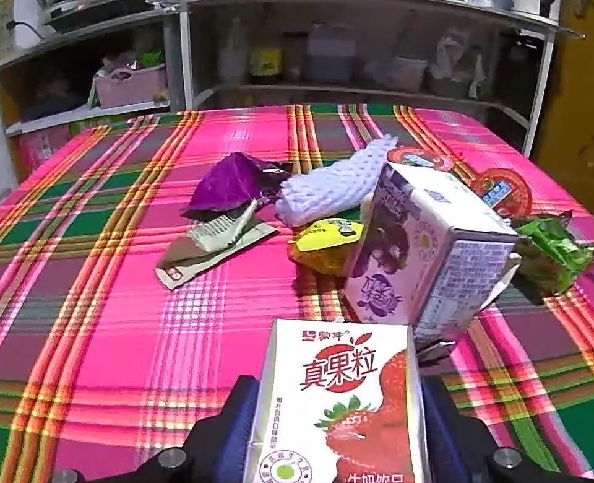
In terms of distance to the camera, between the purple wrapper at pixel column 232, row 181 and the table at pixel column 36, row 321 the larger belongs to the purple wrapper.
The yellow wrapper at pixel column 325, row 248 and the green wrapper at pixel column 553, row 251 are 12.5 centimetres apart.
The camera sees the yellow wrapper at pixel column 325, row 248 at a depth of 18.0 centimetres.
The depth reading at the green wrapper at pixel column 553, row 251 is 17.2 centimetres.
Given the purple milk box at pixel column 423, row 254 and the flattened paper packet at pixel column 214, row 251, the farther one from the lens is the flattened paper packet.
